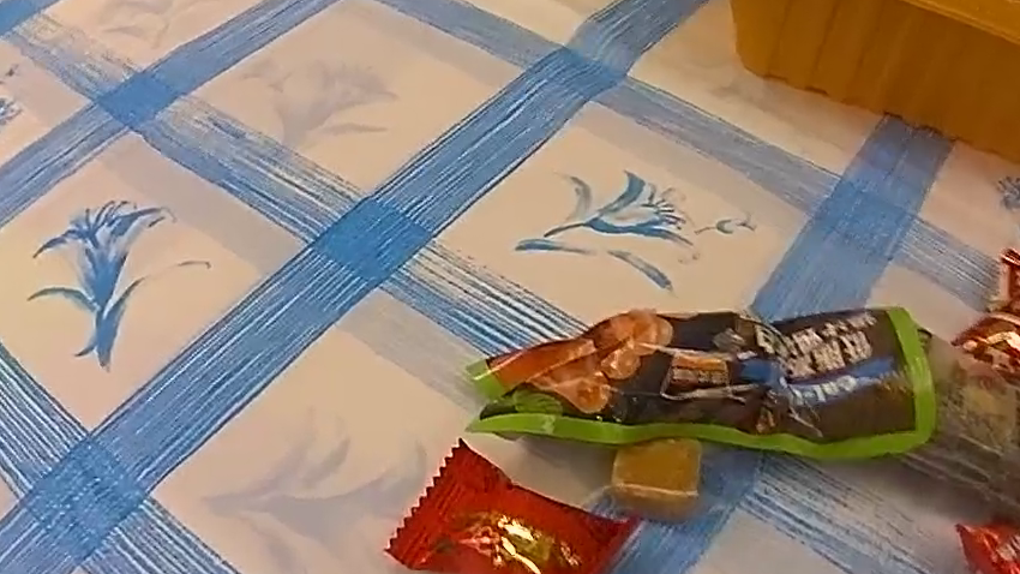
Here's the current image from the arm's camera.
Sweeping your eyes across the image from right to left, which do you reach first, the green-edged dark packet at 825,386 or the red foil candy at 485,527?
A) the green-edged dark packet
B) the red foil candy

A)

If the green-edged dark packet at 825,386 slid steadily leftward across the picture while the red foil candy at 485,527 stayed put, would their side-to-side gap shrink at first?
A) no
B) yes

B)

